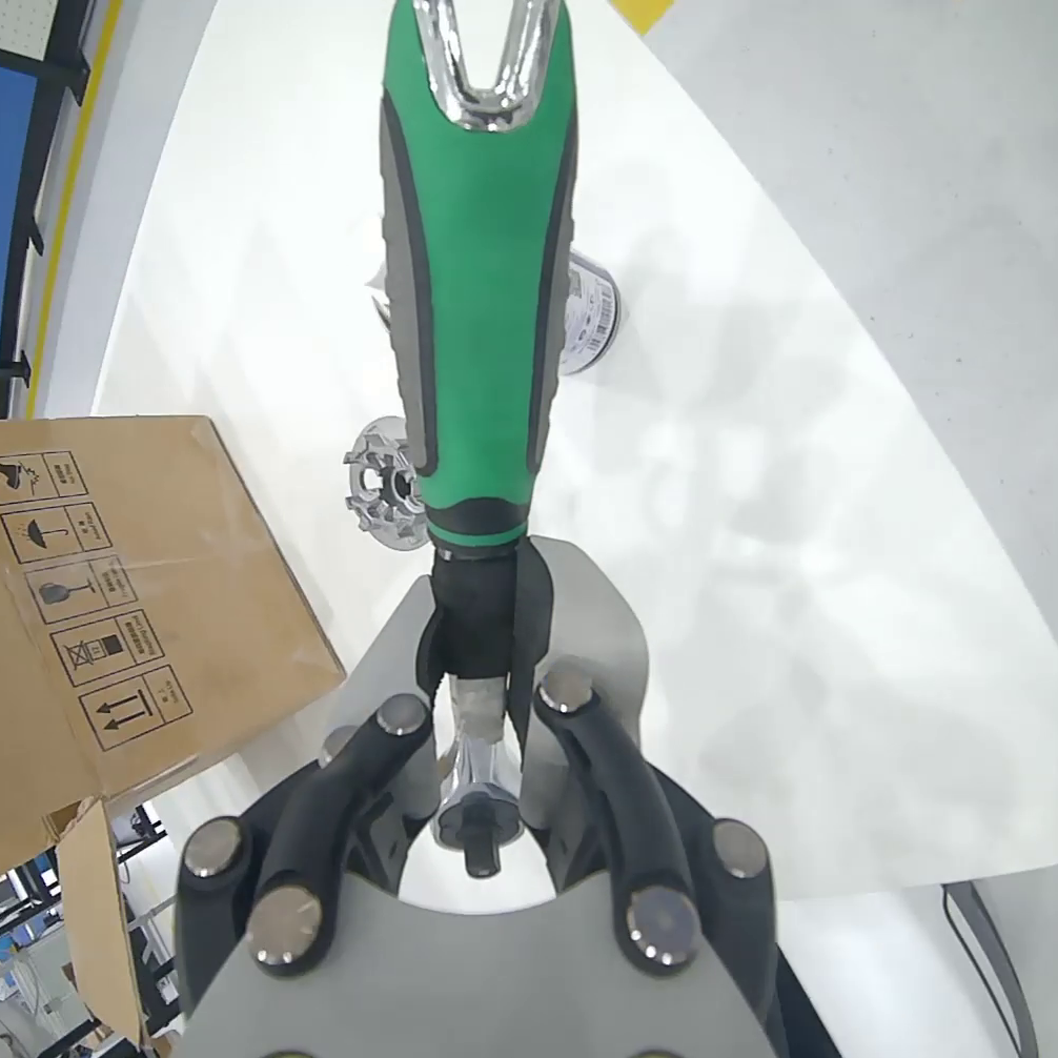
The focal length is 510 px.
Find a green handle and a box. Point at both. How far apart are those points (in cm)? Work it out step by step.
Green handle: at (474, 202), depth ≈ 6.8 cm
Box: at (73, 611), depth ≈ 27.1 cm
Offset in the image plane ≈ 24.8 cm
Depth offset = 27.1 - 6.8 = 20.3 cm
Straight-line distance = √(offset in the image plane² + depth offset²) = √(24.8² + 20.3²) = 32.0 cm
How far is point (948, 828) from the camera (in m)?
0.183
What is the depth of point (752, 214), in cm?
17.4
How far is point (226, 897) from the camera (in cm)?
6.3
